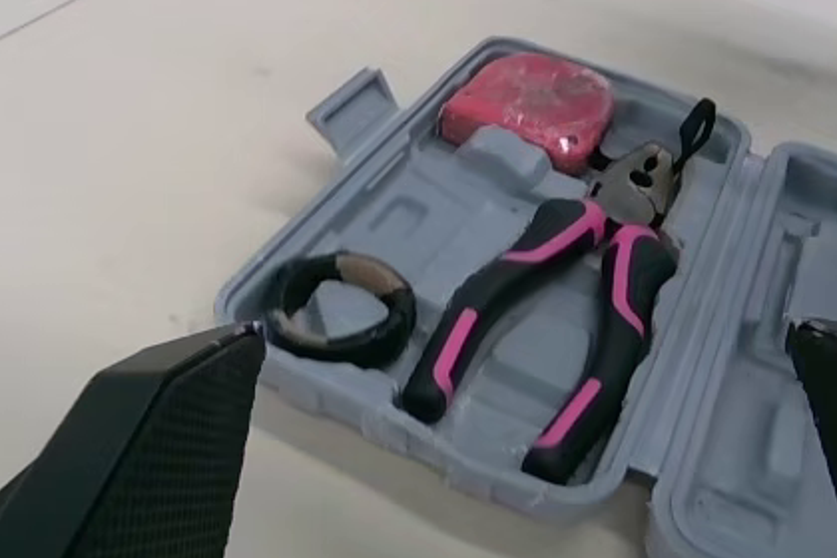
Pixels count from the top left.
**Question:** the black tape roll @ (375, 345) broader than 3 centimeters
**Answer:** yes

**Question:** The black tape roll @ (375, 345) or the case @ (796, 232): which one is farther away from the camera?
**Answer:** the case

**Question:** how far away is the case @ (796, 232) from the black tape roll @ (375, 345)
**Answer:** approximately 163 millimeters

